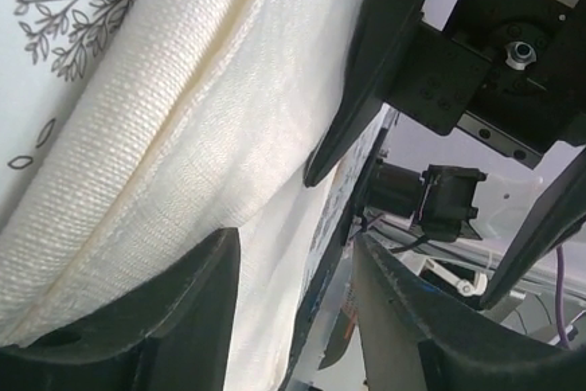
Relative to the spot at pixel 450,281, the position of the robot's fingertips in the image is higher.
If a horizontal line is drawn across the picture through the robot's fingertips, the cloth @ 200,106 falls above it.
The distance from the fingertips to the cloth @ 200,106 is 5.6 cm.
